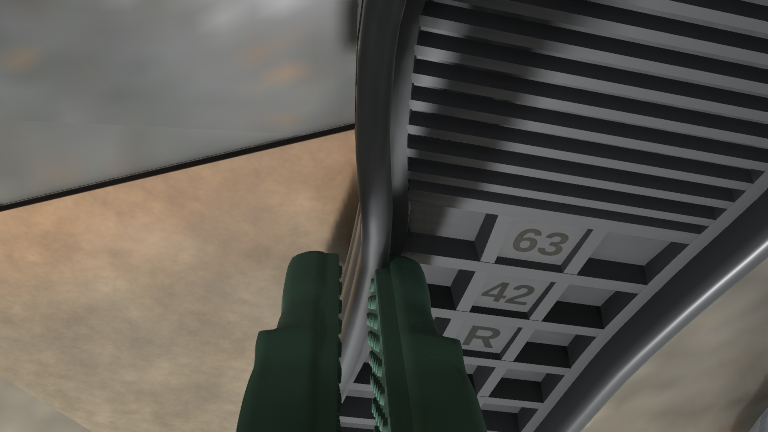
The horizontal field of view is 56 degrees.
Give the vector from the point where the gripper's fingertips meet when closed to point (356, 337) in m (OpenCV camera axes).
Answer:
(0.000, 0.013, 0.008)

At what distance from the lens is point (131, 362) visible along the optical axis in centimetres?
31.1

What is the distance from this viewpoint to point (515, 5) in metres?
0.123

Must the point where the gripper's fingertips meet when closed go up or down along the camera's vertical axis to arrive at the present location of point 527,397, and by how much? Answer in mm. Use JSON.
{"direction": "down", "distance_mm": 38}

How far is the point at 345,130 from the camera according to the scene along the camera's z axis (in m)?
0.218

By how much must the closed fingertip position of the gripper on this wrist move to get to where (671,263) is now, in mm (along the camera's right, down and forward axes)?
(75, -5, 5)

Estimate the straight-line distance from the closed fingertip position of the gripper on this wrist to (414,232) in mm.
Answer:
19

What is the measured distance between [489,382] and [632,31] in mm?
115

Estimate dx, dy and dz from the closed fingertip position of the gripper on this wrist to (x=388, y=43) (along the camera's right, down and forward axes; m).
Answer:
(0.008, -0.044, -0.051)

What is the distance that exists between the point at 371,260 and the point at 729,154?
0.077 metres

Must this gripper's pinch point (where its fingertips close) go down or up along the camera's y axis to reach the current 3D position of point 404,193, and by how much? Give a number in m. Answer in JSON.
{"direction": "up", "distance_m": 0.021}

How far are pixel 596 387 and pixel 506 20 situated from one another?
0.113 m

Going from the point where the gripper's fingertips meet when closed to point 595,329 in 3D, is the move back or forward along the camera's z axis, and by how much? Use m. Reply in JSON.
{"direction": "forward", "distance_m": 0.024}

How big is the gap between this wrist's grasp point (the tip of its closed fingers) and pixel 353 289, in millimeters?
1

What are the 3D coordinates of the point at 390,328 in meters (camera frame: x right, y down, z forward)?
(0.001, 0.020, 0.132)

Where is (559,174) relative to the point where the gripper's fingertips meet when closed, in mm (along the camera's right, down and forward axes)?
(43, -25, -17)

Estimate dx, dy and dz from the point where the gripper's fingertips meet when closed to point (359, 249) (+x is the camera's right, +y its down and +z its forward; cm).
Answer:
(0.1, -0.9, -0.3)

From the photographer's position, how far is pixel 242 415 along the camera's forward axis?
4.09 inches

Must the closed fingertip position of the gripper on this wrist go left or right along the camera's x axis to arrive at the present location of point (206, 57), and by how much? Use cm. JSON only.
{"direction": "left", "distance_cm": 4.2}

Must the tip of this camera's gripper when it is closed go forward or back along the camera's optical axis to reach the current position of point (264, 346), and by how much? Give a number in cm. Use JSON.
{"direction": "back", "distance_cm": 4.5}
